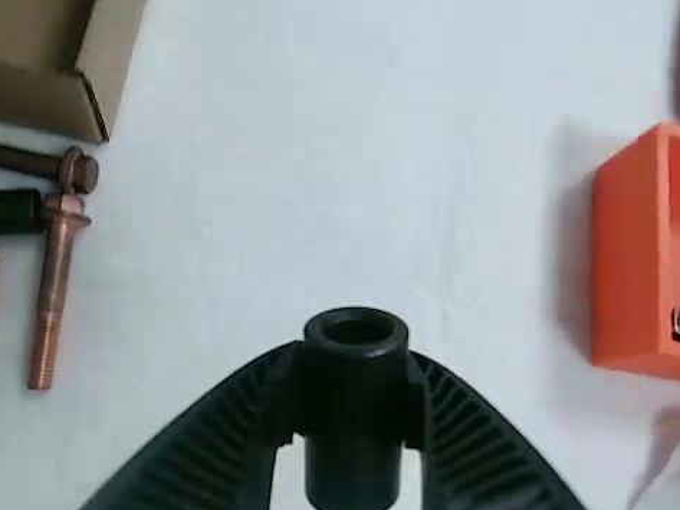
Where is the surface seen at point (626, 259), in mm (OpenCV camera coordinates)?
(128, 2, 285)

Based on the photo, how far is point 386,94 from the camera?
0.315 m

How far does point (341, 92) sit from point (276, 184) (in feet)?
0.188

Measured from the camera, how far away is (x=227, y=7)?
0.313 meters

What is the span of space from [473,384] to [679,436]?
0.340 feet

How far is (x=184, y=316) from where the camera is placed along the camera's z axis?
0.270m

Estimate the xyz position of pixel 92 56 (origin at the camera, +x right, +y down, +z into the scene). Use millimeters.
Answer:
(-88, -71, 240)

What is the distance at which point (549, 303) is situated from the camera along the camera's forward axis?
0.987ft

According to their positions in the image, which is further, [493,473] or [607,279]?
[607,279]

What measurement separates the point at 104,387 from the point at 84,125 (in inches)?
4.09

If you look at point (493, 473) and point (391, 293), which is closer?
point (493, 473)

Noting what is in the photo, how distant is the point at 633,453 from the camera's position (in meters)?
0.288

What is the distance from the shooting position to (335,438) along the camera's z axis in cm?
12.2

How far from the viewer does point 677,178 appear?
0.311 meters

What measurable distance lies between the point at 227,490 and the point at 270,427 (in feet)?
0.073

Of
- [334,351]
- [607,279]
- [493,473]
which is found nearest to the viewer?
[493,473]

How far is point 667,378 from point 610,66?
0.544 feet

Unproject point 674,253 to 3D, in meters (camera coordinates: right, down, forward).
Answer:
(0.168, -0.001, 0.318)

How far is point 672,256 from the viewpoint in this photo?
317mm

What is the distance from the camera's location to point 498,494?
0.289 feet

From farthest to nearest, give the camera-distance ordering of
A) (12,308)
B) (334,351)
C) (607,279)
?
(607,279)
(12,308)
(334,351)

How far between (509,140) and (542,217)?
42mm
